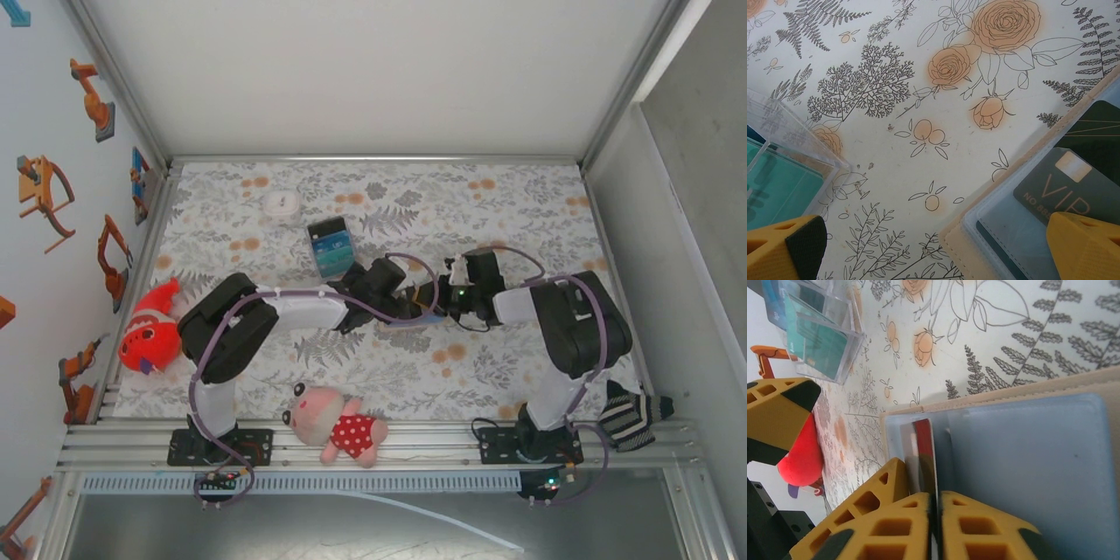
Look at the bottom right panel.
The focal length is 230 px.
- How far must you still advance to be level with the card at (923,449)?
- 1.5 centimetres
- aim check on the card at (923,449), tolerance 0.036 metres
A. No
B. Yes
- B
